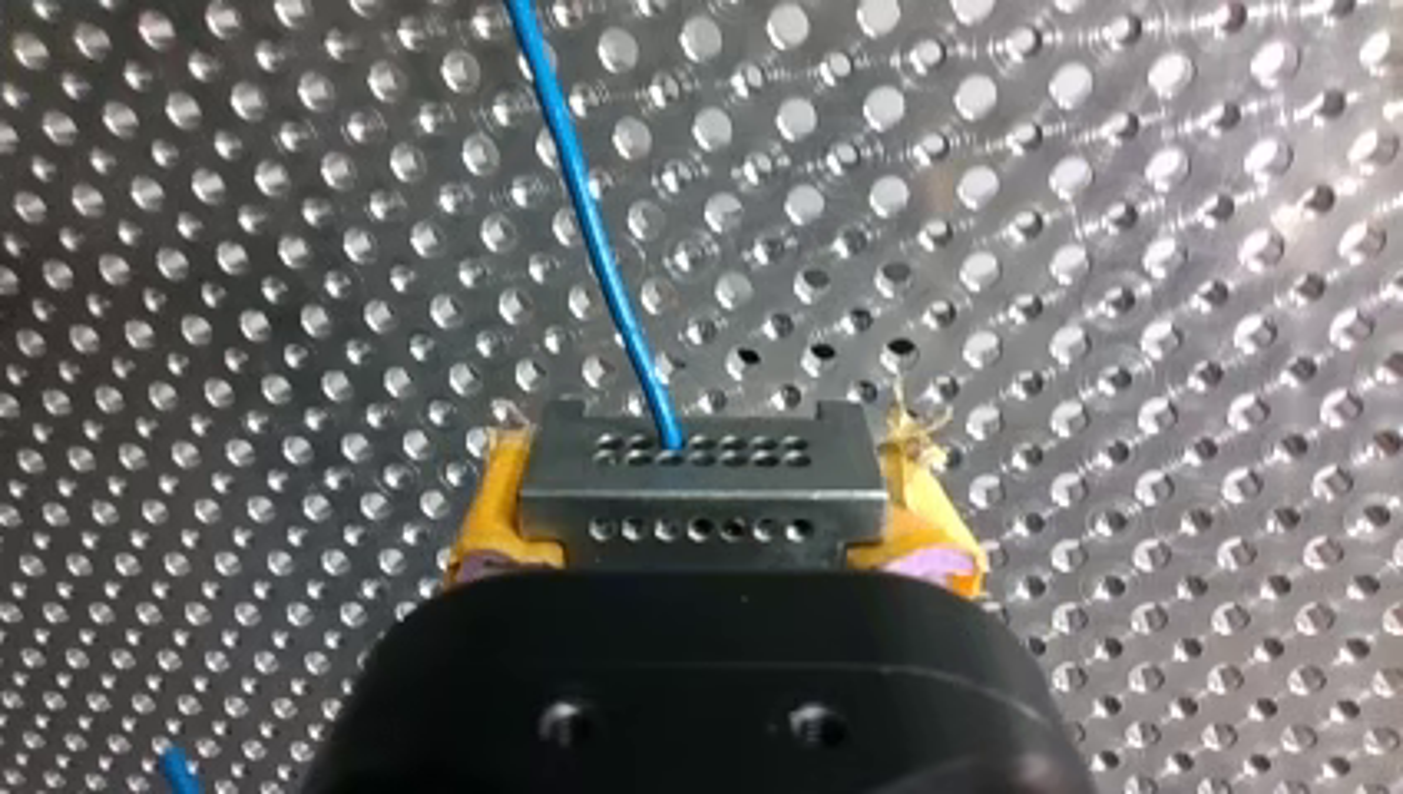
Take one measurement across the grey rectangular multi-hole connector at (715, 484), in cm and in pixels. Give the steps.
Actual size: about 4.2 cm
Edges: (524, 484), (881, 484)
Size in pixels = 881 - 524 = 357 px
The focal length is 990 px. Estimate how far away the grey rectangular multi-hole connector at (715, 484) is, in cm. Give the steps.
Depth = focal length * actual size / size in pixels = 990 * 4.2 / 357 = 11.6 cm
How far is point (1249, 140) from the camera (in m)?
0.214
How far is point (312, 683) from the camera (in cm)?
33.9
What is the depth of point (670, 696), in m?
0.076
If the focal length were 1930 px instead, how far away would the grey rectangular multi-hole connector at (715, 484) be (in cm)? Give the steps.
Depth = focal length * actual size / size in pixels = 1930 * 4.2 / 357 = 22.7 cm
